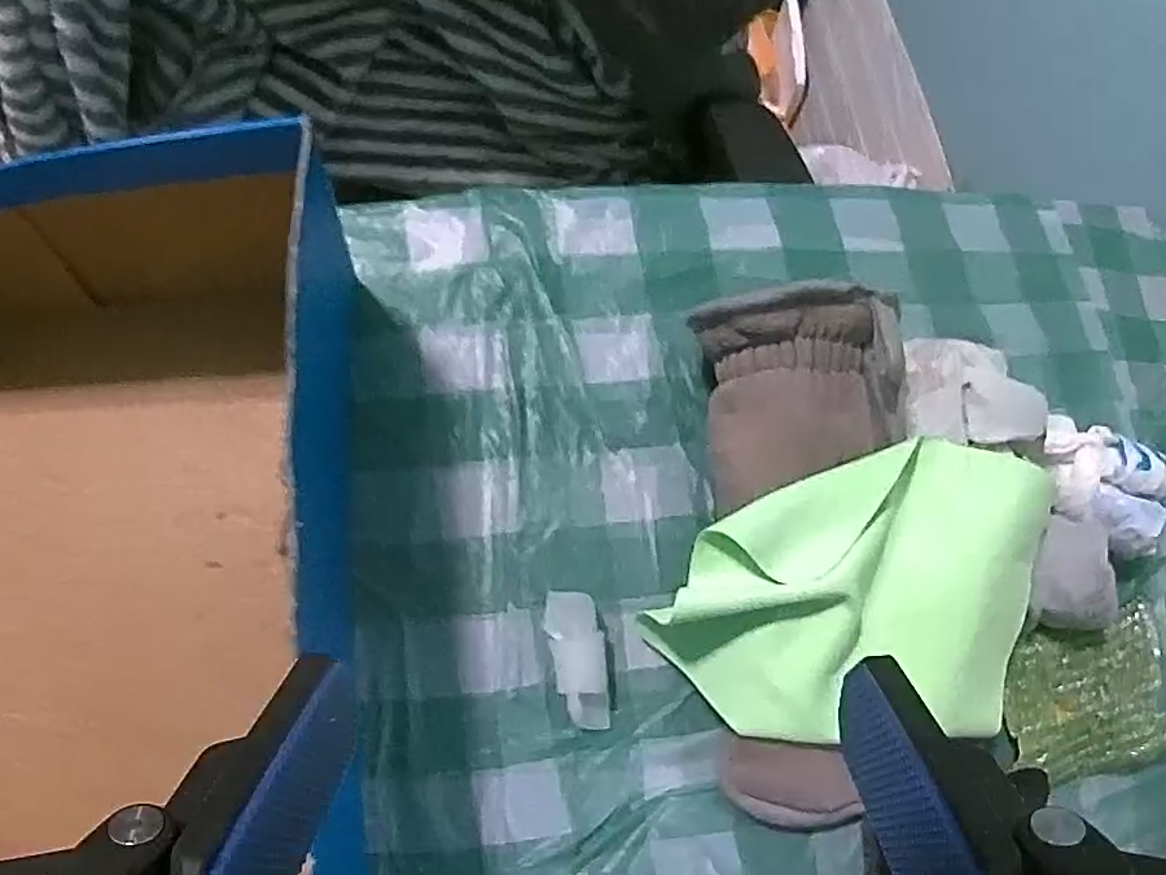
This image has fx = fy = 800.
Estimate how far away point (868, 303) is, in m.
0.283
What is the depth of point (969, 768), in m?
0.082
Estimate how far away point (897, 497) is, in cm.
28.3
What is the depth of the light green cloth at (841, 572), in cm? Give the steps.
Real span ≈ 10.5 cm
Edge pixels: (805, 742), (866, 456)
Apparent span = √((866 - 805)² + (742 - 456)²) = 292 px
Depth = focal length × real span / apparent span = 800 × 10.5 / 292 = 28.8 cm
